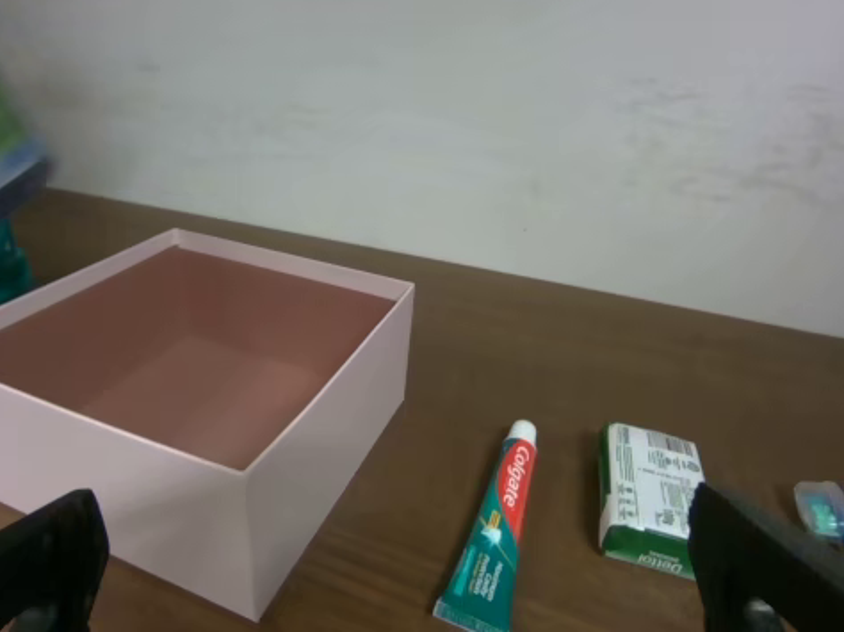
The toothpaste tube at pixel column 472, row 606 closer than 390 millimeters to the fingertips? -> Yes
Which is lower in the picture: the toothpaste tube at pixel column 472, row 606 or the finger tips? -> The toothpaste tube at pixel column 472, row 606
